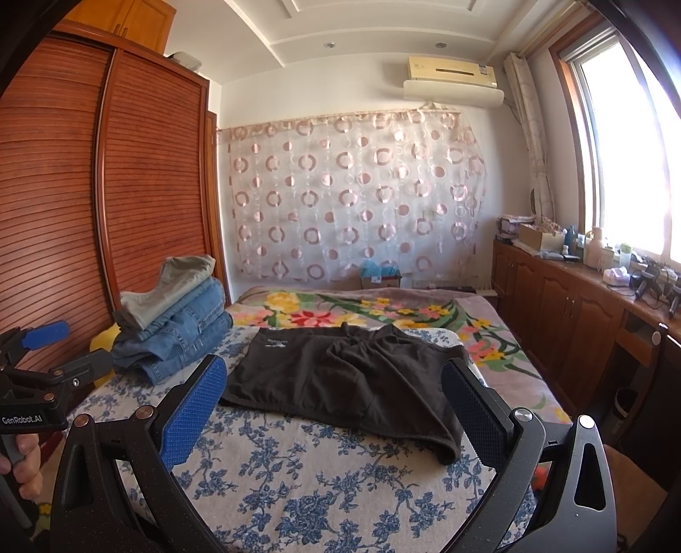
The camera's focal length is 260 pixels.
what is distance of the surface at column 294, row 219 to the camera 2215mm
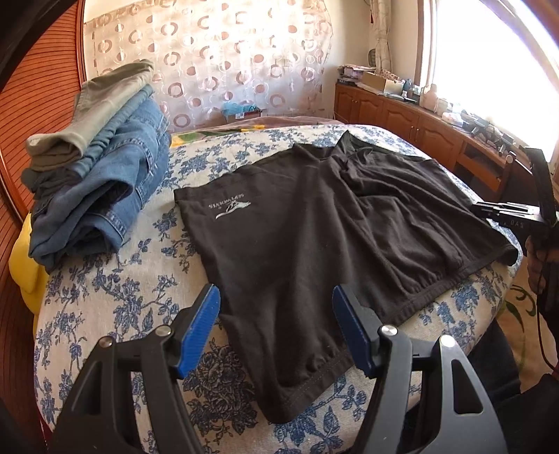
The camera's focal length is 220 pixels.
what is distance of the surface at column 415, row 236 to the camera 191mm
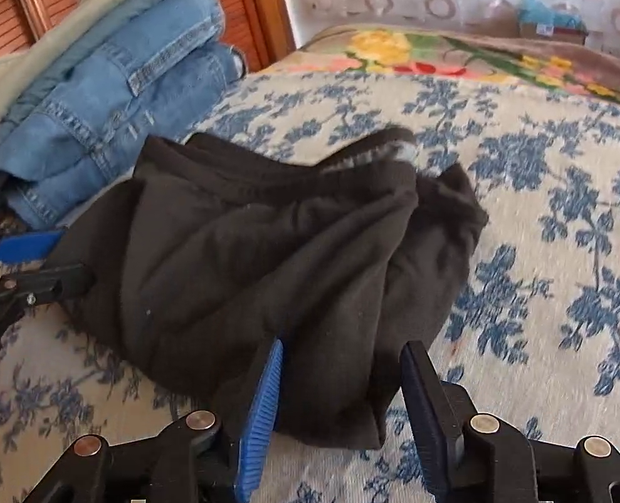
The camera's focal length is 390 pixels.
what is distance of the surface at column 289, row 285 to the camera 141mm
